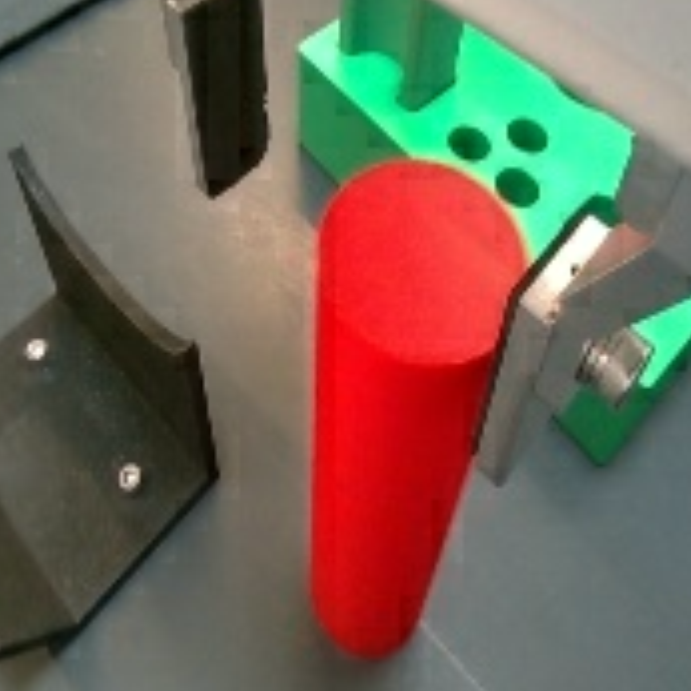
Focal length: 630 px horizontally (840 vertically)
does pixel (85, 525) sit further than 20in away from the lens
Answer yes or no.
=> No
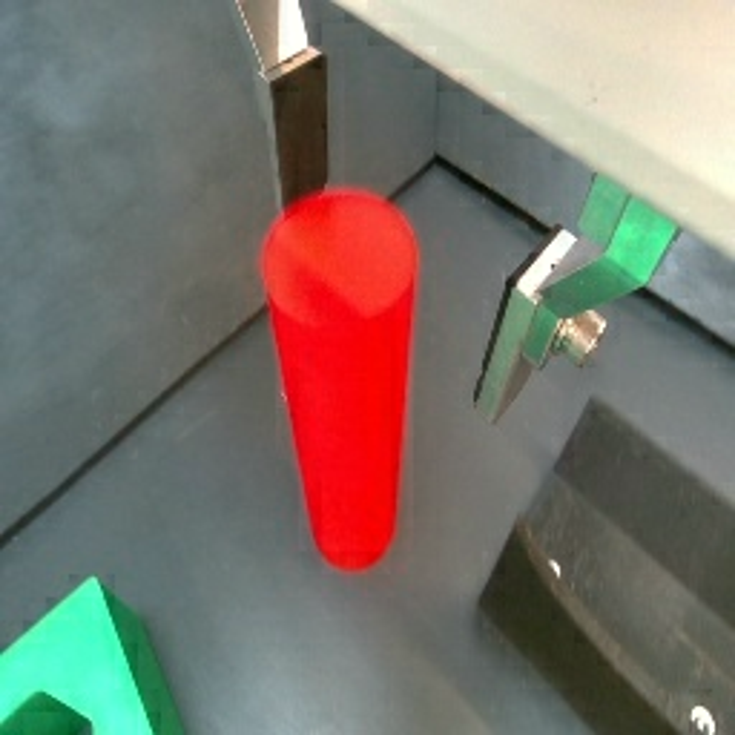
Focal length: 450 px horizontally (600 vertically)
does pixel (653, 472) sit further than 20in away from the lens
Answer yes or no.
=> No
